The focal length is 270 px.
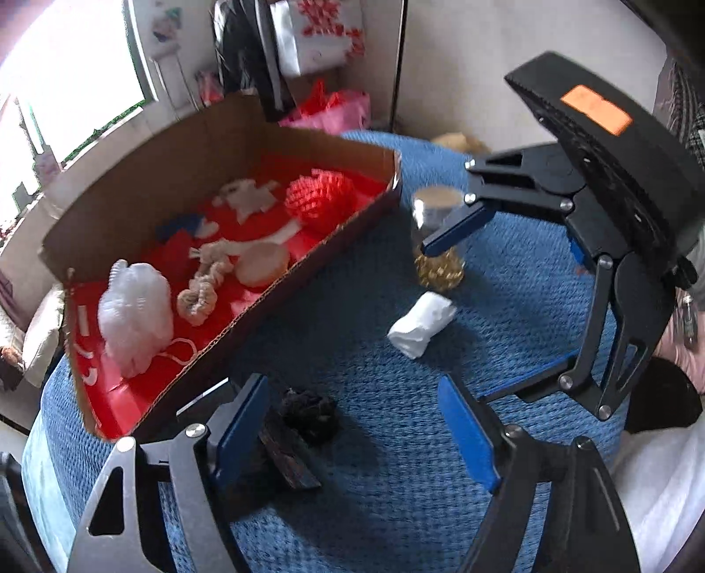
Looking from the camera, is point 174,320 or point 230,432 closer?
point 230,432

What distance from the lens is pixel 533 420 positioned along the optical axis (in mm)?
152

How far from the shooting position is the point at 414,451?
155mm

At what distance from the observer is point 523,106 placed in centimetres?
57.2

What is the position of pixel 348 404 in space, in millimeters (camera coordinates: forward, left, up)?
(178, 4, -68)

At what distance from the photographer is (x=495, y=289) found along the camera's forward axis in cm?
21.9

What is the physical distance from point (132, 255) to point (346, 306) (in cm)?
32.7

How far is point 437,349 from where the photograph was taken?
0.194 metres

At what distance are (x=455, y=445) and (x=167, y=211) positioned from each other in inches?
17.00

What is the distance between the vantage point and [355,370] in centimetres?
19.1

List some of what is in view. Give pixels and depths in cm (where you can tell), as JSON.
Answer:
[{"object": "red-lined cardboard box", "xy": [176, 168], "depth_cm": 27.8}, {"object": "white mesh puff", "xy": [135, 313]}, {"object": "small colourful box", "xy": [289, 461]}, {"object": "beige sponge", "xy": [262, 265], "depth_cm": 23.9}, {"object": "white soft roll", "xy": [421, 324], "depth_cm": 18.3}, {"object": "rope knot", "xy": [205, 285]}]

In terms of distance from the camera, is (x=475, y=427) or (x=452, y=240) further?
(x=452, y=240)

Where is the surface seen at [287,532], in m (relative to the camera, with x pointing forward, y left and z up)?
(0.127, 0.044, -0.148)

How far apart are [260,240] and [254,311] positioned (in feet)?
0.399

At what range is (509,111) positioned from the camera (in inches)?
24.47

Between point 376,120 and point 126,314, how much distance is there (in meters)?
1.166

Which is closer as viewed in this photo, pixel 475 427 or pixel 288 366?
pixel 475 427

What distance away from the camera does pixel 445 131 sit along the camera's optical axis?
2.812 feet
